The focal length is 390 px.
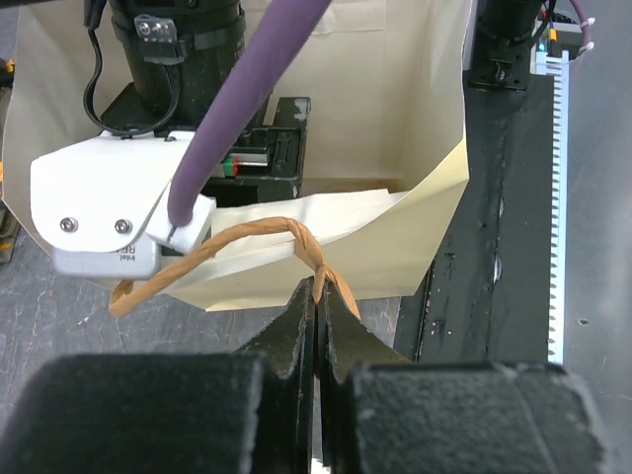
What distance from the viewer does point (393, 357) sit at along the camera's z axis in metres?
0.08

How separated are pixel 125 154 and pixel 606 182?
1.543ft

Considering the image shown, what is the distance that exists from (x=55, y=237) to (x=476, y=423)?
0.15 m

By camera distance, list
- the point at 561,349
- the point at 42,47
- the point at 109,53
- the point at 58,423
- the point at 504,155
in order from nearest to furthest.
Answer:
the point at 58,423 → the point at 42,47 → the point at 109,53 → the point at 561,349 → the point at 504,155

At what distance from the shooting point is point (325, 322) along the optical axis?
0.10 metres

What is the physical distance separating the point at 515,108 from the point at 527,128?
0.03m

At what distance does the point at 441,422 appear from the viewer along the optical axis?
0.03 metres

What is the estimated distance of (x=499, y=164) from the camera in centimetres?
43.4

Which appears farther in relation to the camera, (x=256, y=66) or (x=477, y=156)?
(x=477, y=156)

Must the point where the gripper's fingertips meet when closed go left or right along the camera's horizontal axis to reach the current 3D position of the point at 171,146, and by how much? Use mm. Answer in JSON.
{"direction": "left", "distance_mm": 61}

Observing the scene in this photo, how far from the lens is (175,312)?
0.40 metres

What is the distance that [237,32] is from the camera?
176 mm

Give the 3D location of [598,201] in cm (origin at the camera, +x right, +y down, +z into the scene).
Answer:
(29.6, -3.9, 40.8)

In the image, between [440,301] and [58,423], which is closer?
[58,423]

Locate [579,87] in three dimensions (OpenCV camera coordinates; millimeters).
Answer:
(313, -183, 465)

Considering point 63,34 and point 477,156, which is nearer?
point 63,34

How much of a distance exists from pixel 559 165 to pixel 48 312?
0.58 meters

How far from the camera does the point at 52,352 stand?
0.39 m

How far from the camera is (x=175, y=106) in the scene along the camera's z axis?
6.89 inches

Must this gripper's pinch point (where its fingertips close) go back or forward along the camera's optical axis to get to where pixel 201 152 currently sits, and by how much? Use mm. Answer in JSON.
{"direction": "back", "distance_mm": 61}

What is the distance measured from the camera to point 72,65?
0.22m

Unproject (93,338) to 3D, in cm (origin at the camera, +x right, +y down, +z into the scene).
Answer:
(-23.6, 10.3, 39.5)

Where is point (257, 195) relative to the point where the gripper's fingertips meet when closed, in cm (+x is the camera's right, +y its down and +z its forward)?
(-3.1, -4.0, 4.5)

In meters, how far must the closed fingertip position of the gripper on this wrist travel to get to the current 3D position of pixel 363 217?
0.04

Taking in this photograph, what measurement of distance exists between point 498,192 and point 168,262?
0.38 m

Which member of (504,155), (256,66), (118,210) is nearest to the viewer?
(256,66)

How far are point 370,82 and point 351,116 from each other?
34 mm
